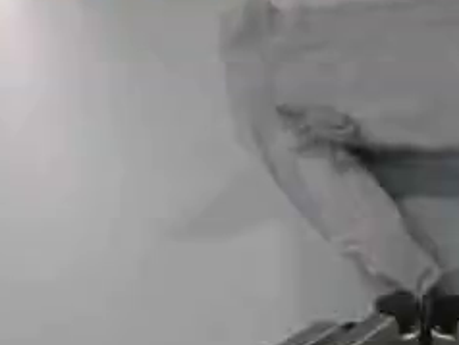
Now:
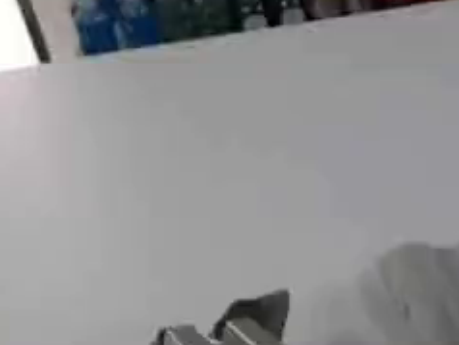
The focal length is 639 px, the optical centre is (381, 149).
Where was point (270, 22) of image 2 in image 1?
hidden
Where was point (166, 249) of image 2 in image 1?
[36, 130]
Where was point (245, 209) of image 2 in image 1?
[117, 108]
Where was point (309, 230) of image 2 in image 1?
[164, 127]
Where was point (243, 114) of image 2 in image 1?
[149, 41]
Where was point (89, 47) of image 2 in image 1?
hidden
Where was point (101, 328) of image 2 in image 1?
out of view
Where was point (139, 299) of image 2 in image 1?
out of view
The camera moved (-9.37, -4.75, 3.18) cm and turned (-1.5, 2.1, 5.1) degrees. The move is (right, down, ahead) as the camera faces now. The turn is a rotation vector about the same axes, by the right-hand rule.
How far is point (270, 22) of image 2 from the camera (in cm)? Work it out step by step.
Same point in image 1: hidden, so can't triangulate
Depth: about 127.4 cm
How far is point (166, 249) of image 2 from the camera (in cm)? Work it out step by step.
Same point in image 1: (36, 130)
Lens distortion: small
Without the rotation = (36, 130) rotated by (1.5, -2.1, -5.1) degrees = (4, 145)
Parallax in x = 4 - 166 = -162 px
Pixels from centre = 4 - 381 = -377 px
Depth = (focal length * move right - pixels from centre * move ahead) / parallax = (639 * (-9.37) - (-377) * 3.18) / (-162) = (-5987.43 - (-1198.86)) / (-162) = -4788.57 / (-162) = 29.6 cm
